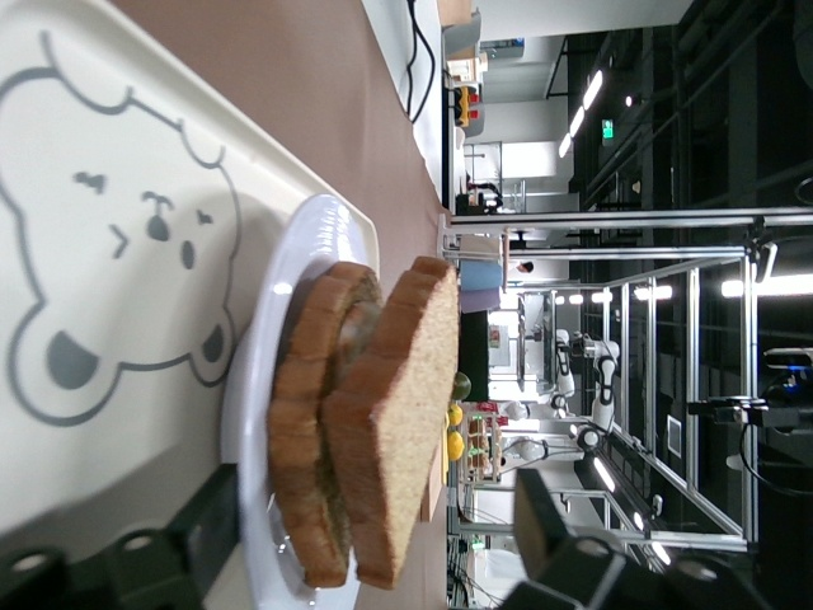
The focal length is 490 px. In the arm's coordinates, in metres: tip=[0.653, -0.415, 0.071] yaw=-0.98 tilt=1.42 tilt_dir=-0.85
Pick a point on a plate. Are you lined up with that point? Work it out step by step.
Plate: at (323, 234)
Spot straight below the gripper: (265, 492)
Offset right in the picture ≈ 0.062 m
Offset up in the picture ≈ 0.102 m
Picture right, in the arm's axes = (cos(yaw), sin(yaw)) = (cos(-0.98), sin(-0.98)) = (0.557, -0.830)
Picture up, in the arm's axes = (-sin(yaw), cos(yaw)) = (0.830, 0.557)
Move = offset right * picture right + offset up * picture up = 0.062 * (0.557, -0.830) + 0.102 * (0.830, 0.557) = (0.119, 0.005) m
Target = tip + move = (0.653, -0.415) + (0.119, 0.005) = (0.772, -0.410) m
Distance to move = sqrt(0.119^2 + 0.005^2) = 0.119 m
Lined up (within 0.02 m)? 0.119 >= 0.02, so no
